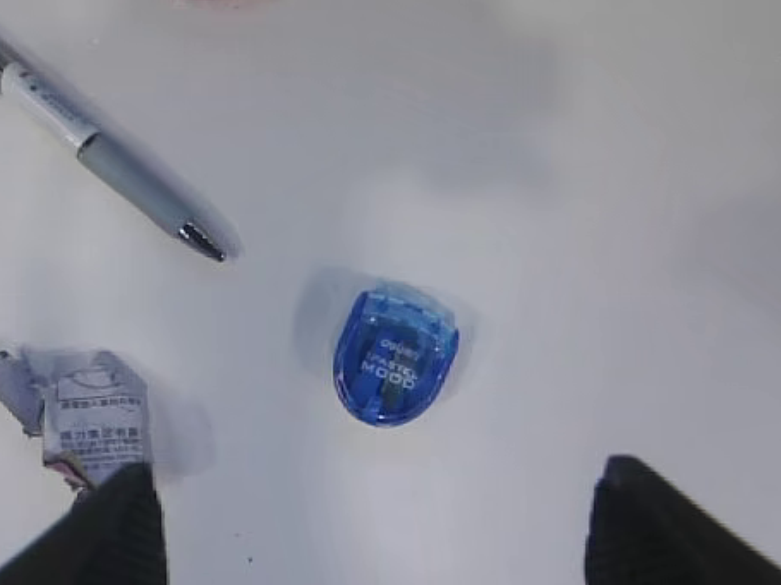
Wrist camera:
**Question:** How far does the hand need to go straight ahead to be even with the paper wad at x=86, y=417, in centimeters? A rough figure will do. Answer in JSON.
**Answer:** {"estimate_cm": 13}

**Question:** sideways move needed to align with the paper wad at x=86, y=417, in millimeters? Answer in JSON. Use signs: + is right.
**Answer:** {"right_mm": -86}

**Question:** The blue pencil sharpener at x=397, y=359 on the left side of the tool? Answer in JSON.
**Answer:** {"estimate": false}

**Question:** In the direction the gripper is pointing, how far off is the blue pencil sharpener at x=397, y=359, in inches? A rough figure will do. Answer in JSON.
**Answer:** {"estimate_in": 5}

